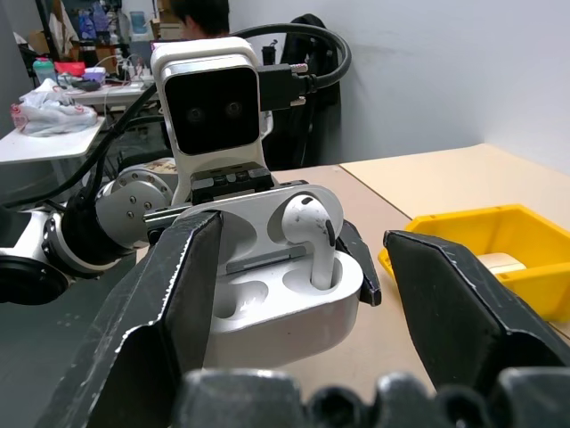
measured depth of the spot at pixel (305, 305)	10 centimeters
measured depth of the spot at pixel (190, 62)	15 centimeters
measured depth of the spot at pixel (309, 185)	12 centimeters
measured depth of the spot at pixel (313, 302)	10 centimeters
